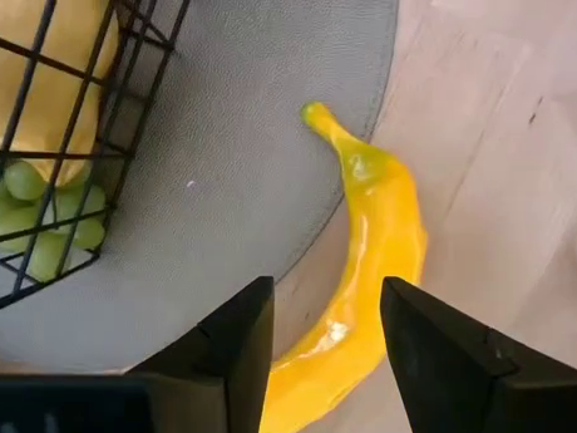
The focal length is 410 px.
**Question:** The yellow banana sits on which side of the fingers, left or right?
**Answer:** Right

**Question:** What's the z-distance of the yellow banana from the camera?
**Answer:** ~162 mm

